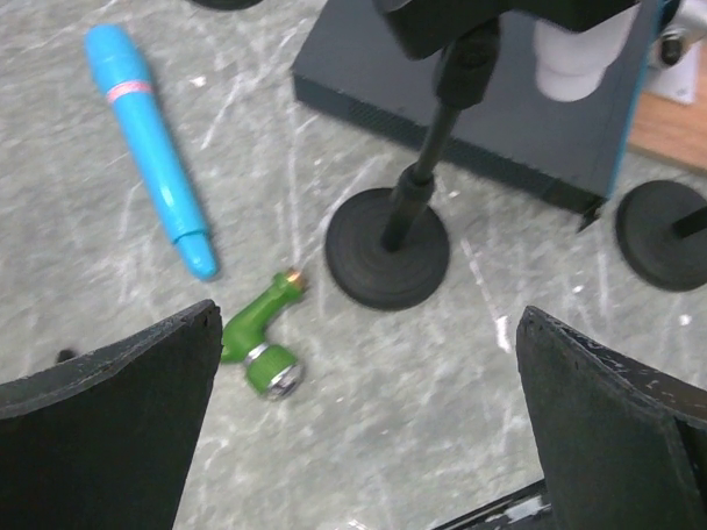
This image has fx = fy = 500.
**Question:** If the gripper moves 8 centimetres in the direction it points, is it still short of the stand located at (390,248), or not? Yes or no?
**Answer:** Yes.

